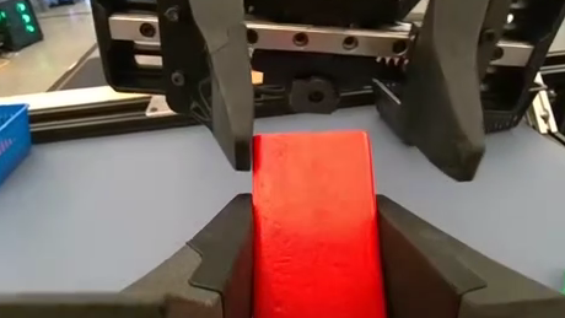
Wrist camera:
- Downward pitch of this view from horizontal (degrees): 35 deg
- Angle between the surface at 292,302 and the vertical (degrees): 51 deg
